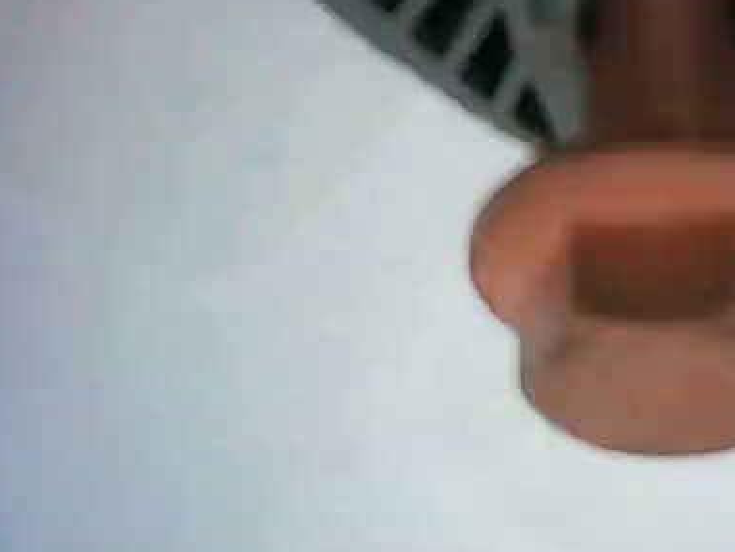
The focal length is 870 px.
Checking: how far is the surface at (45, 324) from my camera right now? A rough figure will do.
approx. 206mm
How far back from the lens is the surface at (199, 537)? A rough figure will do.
approx. 219mm
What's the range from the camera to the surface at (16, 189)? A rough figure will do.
approx. 197mm
